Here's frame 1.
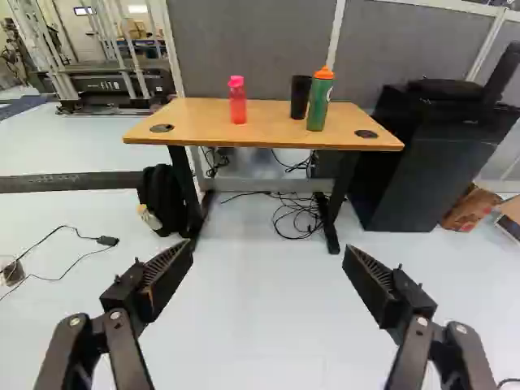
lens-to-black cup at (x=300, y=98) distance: 82.8 cm
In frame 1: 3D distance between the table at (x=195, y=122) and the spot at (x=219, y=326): 89.5 cm
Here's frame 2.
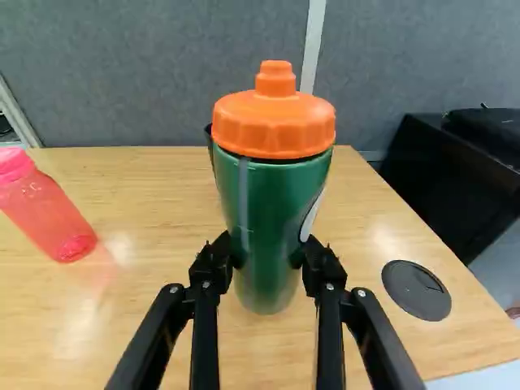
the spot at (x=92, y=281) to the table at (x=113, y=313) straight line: 6.8 cm
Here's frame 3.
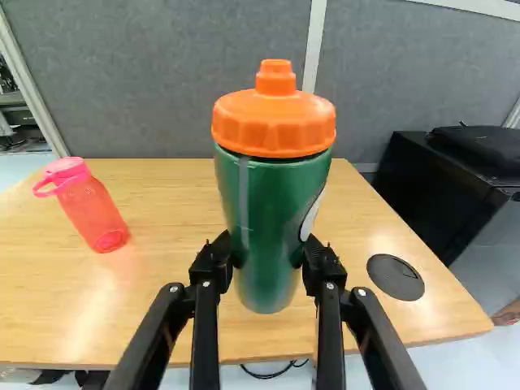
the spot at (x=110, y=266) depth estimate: 33.2 cm
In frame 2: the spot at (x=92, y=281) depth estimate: 26.9 cm
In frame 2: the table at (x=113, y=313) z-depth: 23.9 cm
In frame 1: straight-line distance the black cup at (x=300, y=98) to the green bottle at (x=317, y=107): 14.4 cm
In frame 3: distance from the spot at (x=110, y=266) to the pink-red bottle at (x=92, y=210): 10.3 cm
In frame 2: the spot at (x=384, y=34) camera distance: 50.4 cm
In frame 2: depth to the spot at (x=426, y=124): 55.7 cm
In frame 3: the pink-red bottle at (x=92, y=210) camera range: 30.6 cm
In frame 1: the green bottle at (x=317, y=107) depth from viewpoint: 72.8 cm
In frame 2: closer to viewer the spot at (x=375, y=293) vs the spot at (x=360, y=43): The spot at (x=375, y=293)
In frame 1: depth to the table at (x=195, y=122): 85.0 cm
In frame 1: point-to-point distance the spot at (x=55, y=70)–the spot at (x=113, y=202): 271.3 cm
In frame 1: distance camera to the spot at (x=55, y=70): 250.0 cm
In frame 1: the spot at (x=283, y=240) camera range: 120.6 cm
